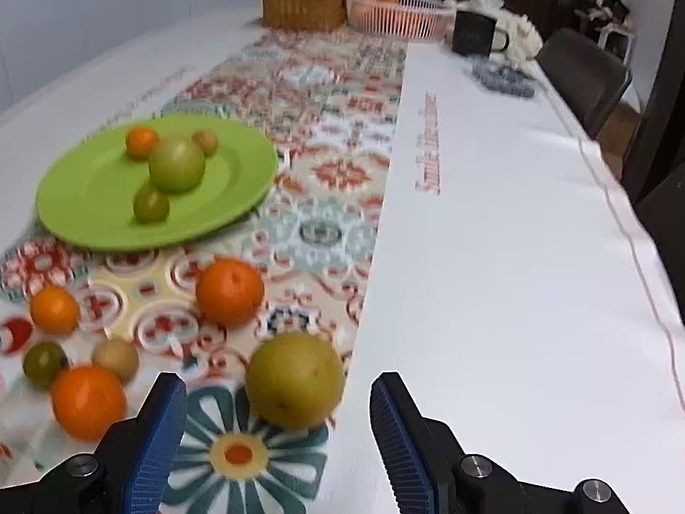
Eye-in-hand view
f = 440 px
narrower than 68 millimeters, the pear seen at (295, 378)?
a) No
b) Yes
b
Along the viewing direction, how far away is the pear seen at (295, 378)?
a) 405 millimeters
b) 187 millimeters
b
